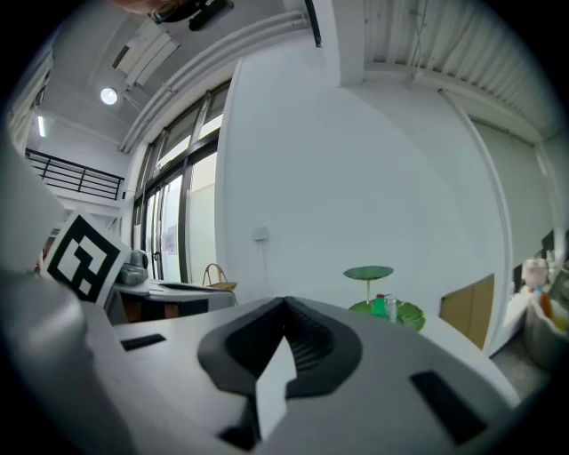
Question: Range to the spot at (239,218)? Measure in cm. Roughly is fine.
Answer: Roughly 89 cm.

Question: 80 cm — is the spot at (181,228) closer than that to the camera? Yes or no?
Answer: No.

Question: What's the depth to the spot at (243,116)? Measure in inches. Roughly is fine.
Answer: Roughly 39 in.

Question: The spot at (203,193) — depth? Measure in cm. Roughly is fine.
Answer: Roughly 147 cm.

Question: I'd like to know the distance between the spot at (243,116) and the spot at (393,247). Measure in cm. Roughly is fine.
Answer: Roughly 156 cm.

